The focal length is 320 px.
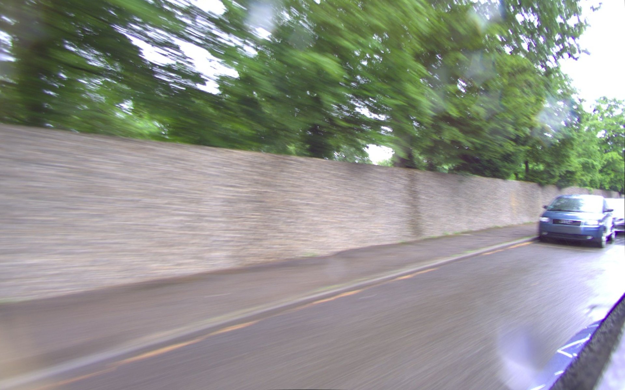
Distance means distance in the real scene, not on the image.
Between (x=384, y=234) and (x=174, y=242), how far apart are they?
576 centimetres

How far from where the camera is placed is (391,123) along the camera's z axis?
9.79 metres

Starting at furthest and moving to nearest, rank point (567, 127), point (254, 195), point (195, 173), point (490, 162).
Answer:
1. point (567, 127)
2. point (490, 162)
3. point (254, 195)
4. point (195, 173)

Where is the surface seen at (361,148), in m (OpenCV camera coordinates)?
(1.33, -1.02, 8.08)

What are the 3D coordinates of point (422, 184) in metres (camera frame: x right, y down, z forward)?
(3.73, -0.23, 10.55)

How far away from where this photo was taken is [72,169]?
182 inches

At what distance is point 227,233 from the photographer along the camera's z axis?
6.05m

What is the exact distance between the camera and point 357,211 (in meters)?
8.44

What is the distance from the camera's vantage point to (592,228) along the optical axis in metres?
9.40

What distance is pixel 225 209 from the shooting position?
6.11 m

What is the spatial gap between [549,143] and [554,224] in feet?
32.5

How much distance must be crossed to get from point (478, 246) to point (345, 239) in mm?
3600

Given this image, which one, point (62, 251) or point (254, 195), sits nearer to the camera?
point (62, 251)

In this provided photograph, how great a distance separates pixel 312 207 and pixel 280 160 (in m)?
1.33

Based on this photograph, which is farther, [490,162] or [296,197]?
[490,162]

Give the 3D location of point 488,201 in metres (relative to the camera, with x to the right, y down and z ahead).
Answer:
(7.66, 0.42, 13.77)

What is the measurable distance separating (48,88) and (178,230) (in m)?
3.16

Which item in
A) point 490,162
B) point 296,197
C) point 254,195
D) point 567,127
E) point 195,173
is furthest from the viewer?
point 567,127

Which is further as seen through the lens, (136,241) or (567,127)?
(567,127)

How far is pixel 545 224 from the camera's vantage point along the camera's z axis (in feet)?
33.6

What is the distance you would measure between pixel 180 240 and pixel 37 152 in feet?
7.52

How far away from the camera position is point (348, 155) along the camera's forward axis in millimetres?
46613

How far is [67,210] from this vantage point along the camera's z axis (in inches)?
179
